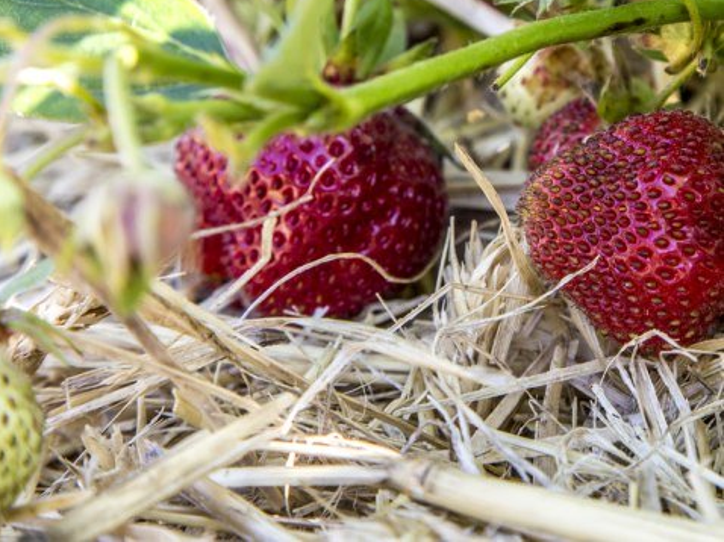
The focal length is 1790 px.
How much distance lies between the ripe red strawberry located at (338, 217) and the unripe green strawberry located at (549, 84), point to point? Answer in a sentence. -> From the ripe red strawberry located at (338, 217) to the unripe green strawberry located at (549, 84) it is 37 mm.
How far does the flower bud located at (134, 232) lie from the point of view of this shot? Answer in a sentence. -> Looking through the camera, the flower bud located at (134, 232) is about 161 mm away.
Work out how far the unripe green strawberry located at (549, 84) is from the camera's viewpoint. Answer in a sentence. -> The unripe green strawberry located at (549, 84) is at a depth of 246 mm.
